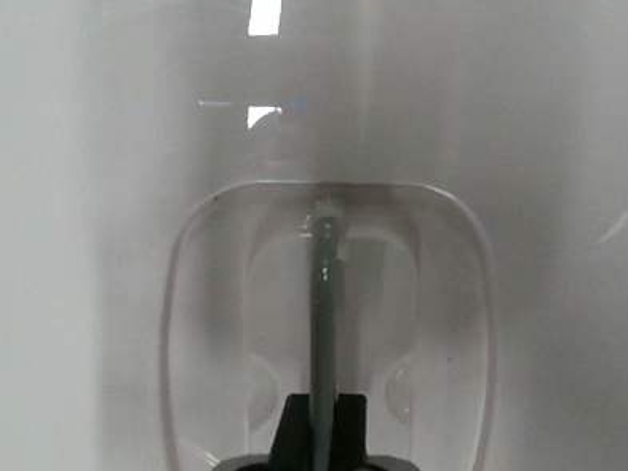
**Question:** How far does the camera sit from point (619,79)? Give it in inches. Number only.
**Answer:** 6.6

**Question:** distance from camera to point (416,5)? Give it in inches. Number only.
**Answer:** 6.5

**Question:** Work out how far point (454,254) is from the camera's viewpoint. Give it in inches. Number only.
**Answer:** 7.2

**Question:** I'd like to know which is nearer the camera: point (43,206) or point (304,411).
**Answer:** point (304,411)

